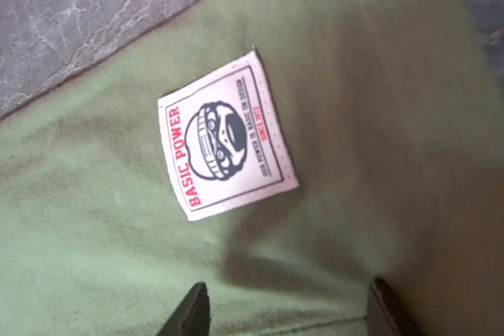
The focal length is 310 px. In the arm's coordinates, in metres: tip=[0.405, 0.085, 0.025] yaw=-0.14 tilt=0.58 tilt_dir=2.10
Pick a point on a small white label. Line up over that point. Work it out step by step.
Small white label: pixel (229, 165)
Going straight down, the gripper lands at: (291, 286)
Offset right in the image: about -0.021 m
Offset up in the image: about 0.037 m
Image right, in the arm's axes = (cos(yaw), sin(yaw)) = (cos(-0.14), sin(-0.14)) = (0.990, -0.140)
Image up, in the arm's axes = (-sin(yaw), cos(yaw)) = (0.140, 0.990)
Move = offset right * image right + offset up * image up = -0.021 * (0.990, -0.140) + 0.037 * (0.140, 0.990) = (-0.016, 0.040) m
New position = tip + move = (0.405, 0.085) + (-0.016, 0.040) = (0.389, 0.125) m
Distance to move = sqrt((-0.016)^2 + 0.040^2) = 0.043 m
Lined up before the move (within 0.02 m)? 0.043 >= 0.02, so no
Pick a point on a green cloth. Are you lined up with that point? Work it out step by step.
Green cloth: pixel (26, 260)
Going straight down, the gripper lands at: (291, 286)
Offset right in the image: about -0.124 m
Offset up in the image: about -0.007 m (measured parallel to the ground, though from here the point appears above the landing spot)
Image right, in the arm's axes = (cos(yaw), sin(yaw)) = (cos(-0.14), sin(-0.14)) = (0.990, -0.140)
Image up, in the arm's axes = (-sin(yaw), cos(yaw)) = (0.140, 0.990)
Move = offset right * image right + offset up * image up = -0.124 * (0.990, -0.140) + (-0.007) * (0.140, 0.990) = (-0.124, 0.010) m
New position = tip + move = (0.405, 0.085) + (-0.124, 0.010) = (0.281, 0.095) m
Distance to move = sqrt((-0.124)^2 + 0.010^2) = 0.124 m
Lined up (within 0.02 m)? 0.124 >= 0.02, so no
